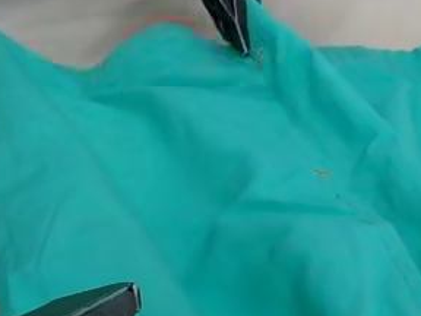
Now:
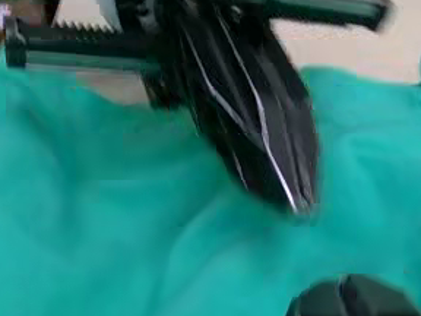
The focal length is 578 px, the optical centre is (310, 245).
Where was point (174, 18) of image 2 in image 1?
moved
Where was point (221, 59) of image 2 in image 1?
moved
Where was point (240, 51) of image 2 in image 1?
moved
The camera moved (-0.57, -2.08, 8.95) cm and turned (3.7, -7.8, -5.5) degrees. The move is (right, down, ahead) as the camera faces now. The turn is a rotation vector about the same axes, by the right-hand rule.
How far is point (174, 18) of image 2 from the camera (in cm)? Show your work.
In image 1: it moved, so can't triangulate
Depth ~ 18.1 cm
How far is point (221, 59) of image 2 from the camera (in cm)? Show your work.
In image 1: it moved, so can't triangulate
Depth ~ 17.2 cm
